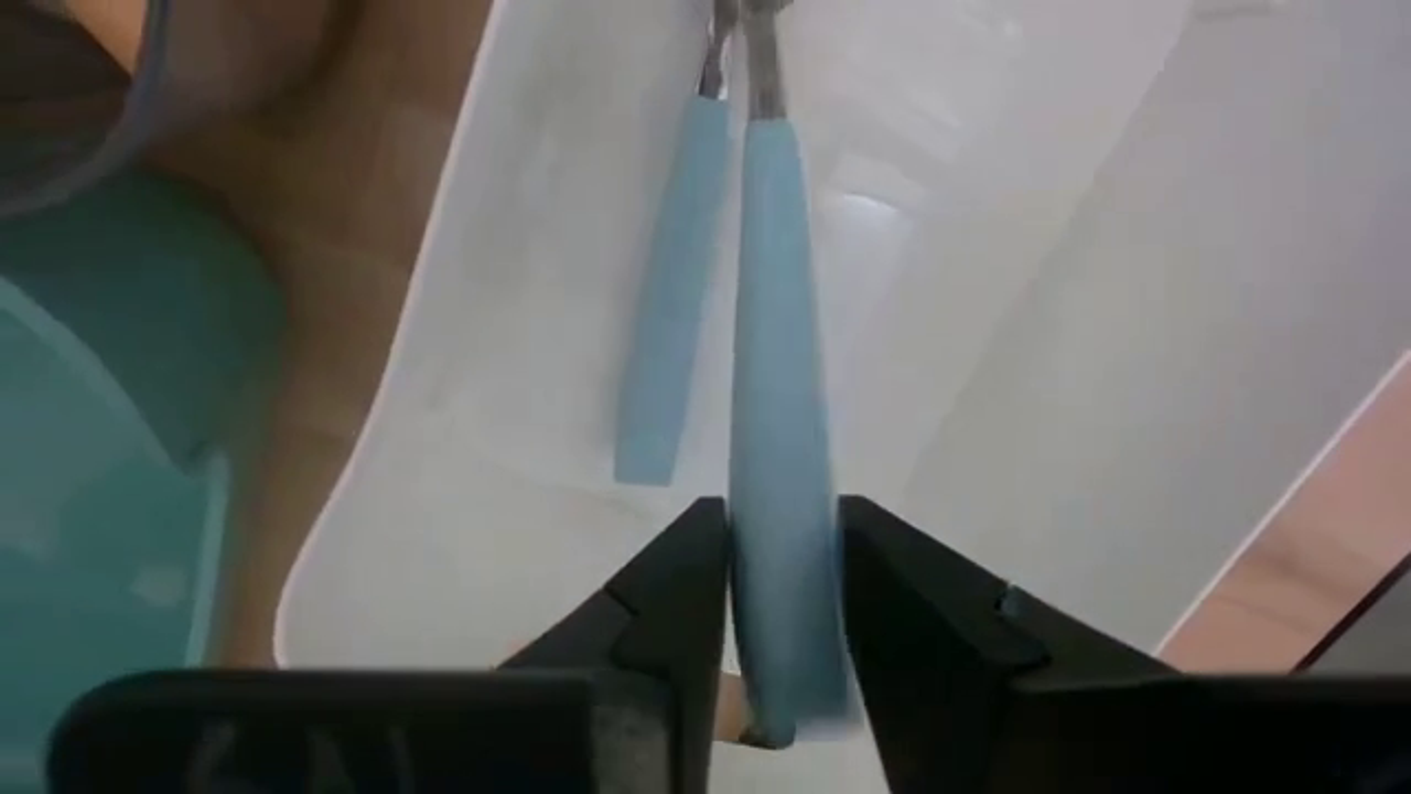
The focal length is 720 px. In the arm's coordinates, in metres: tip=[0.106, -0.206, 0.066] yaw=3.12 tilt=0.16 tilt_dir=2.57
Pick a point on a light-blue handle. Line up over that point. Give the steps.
Light-blue handle: at (653, 398)
Where the gripper would land: (712, 352)
Error right in the picture ≈ -0.015 m
Error up in the picture ≈ -0.010 m
Picture right, in the arm's axes = (cos(yaw), sin(yaw)) = (cos(3.12), sin(3.12)) = (-1.000, 0.022)
Picture up, in the arm's axes = (-sin(yaw), cos(yaw)) = (-0.022, -1.000)
Move = error right × picture right + error up × picture up = -0.015 × (-1.000, 0.022) + (-0.010) × (-0.022, -1.000) = (0.015, 0.010) m
Goal = tip + move = (0.106, -0.206) + (0.015, 0.010) = (0.121, -0.196) m
Distance to move = √(0.015² + 0.010²) = 0.018 m
Lined up before the move (within 0.02 m)? 0.018 < 0.02, so yes
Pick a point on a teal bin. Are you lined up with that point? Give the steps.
Teal bin: at (139, 298)
Where the gripper would land: (712, 352)
Error right in the picture ≈ -0.092 m
Error up in the picture ≈ 0.032 m
Picture right, in the arm's axes = (cos(yaw), sin(yaw)) = (cos(3.12), sin(3.12)) = (-1.000, 0.022)
Picture up, in the arm's axes = (-sin(yaw), cos(yaw)) = (-0.022, -1.000)
Move = error right × picture right + error up × picture up = -0.092 × (-1.000, 0.022) + 0.032 × (-0.022, -1.000) = (0.091, -0.034) m
Goal = tip + move = (0.106, -0.206) + (0.091, -0.034) = (0.197, -0.240) m
Distance to move = √(0.091² + (-0.034)²) = 0.097 m
Lined up (within 0.02 m)? 0.097 ≥ 0.02, so no
